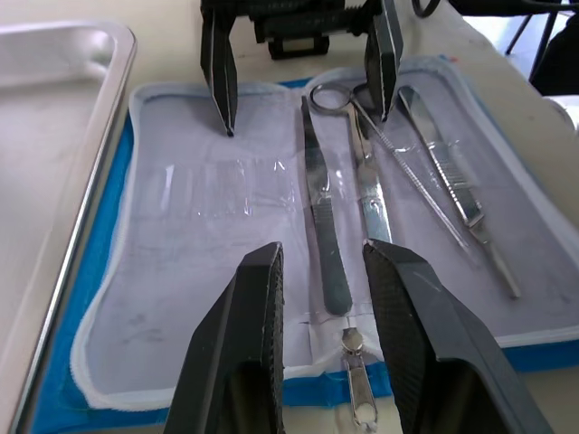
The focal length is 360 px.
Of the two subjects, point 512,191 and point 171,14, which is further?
point 171,14

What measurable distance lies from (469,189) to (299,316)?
0.290 feet

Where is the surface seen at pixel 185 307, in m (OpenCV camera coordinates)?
(-0.038, 0.034, 0.131)

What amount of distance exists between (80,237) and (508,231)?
172 millimetres

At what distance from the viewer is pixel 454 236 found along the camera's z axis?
0.445 feet

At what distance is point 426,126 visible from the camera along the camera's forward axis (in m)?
0.173

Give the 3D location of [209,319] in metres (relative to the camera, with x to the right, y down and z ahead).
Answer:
(-0.015, 0.020, 0.068)

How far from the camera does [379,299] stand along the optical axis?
0.087 m

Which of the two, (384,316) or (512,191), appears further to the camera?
(512,191)

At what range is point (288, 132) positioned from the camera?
182 millimetres

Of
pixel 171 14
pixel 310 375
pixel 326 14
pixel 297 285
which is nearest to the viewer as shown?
pixel 310 375

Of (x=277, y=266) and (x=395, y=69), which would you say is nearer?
(x=277, y=266)

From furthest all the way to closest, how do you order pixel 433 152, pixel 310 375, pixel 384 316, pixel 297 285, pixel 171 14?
pixel 171 14, pixel 433 152, pixel 297 285, pixel 310 375, pixel 384 316

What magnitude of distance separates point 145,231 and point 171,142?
0.056 meters

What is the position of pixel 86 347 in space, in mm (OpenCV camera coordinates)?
(-72, 47, 125)

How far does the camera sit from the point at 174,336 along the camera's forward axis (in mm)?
125

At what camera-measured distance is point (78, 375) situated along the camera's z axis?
0.372 feet

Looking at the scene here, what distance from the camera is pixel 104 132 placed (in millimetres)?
174

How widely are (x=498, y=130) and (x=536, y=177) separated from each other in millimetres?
30

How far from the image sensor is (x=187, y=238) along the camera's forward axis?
0.150 metres

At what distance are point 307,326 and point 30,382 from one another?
8.9 centimetres

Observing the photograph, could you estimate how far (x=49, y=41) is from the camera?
22.0cm

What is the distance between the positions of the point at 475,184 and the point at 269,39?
5.78 inches
